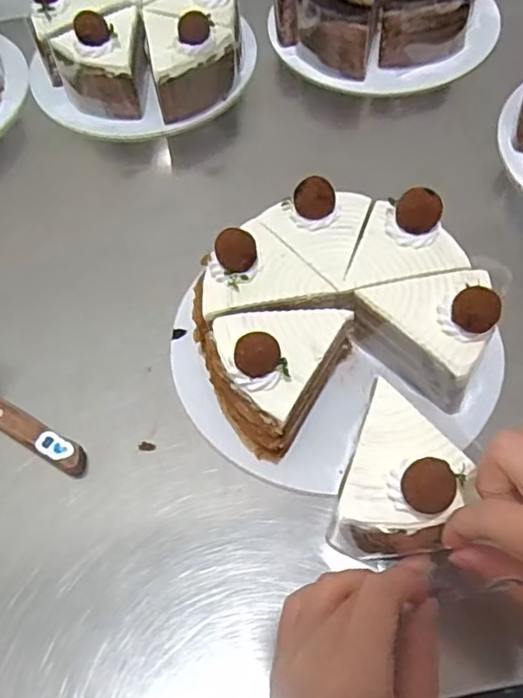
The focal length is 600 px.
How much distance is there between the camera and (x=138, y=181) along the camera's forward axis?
21.10 inches

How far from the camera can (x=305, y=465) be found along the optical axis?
1.161 ft

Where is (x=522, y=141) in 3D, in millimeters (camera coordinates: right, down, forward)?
(198, -157, 467)

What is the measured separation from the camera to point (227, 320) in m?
0.352

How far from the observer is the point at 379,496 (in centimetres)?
29.5

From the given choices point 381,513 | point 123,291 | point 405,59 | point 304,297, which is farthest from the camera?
point 405,59

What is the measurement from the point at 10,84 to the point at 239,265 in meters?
0.346

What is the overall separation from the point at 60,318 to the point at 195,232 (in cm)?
14.4

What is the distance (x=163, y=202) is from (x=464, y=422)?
318 millimetres

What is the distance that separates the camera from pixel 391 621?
25.7 centimetres

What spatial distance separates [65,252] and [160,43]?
7.29 inches

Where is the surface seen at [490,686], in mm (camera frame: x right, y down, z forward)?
(117, 173, 300)

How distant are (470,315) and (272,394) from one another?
0.117 meters

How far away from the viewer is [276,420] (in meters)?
0.324

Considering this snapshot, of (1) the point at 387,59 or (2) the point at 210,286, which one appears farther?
(1) the point at 387,59

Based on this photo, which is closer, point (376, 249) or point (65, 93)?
point (376, 249)

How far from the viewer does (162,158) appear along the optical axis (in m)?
0.550

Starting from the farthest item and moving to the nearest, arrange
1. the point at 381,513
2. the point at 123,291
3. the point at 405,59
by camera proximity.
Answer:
the point at 405,59
the point at 123,291
the point at 381,513

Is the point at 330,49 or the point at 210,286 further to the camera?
the point at 330,49

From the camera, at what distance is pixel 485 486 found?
25.9 centimetres

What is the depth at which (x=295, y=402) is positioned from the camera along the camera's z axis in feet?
1.066

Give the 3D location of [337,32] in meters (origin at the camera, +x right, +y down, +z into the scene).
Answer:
(0.062, -0.261, 0.506)

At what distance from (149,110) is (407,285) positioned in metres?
0.302
